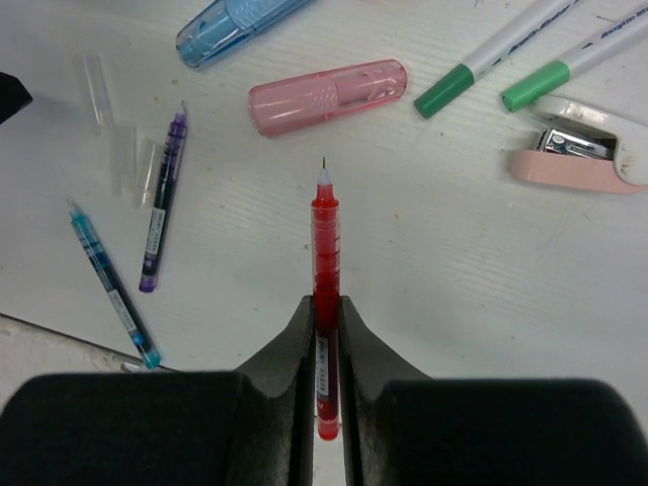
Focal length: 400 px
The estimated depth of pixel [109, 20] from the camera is 22 cm.
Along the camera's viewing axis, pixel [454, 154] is 22 cm out.
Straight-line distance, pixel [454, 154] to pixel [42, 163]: 25 cm.
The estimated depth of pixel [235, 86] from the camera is 23 cm.
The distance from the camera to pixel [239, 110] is 23 cm.
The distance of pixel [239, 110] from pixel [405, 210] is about 11 cm.
